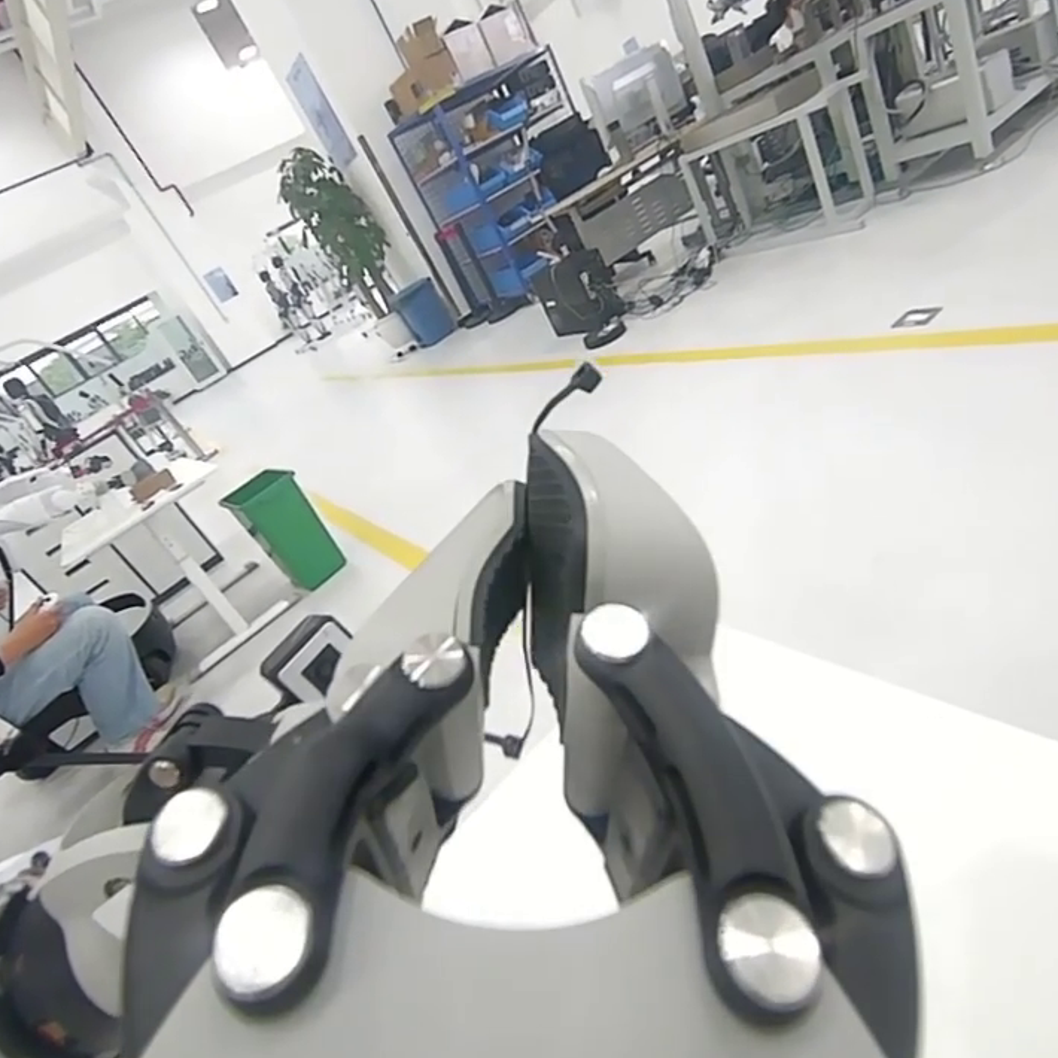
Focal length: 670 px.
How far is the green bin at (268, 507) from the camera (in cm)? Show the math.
True span: about 48.3 cm
Edge pixels: (251, 480), (333, 573)
Apparent span = sqrt((333 - 251)^2 + (573 - 480)^2) = 124 px
Distance = focal length * true span / apparent span = 670 * 48.3 / 124 = 261.0 cm
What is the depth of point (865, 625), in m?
1.301
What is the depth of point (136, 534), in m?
3.056
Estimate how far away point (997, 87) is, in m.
3.076
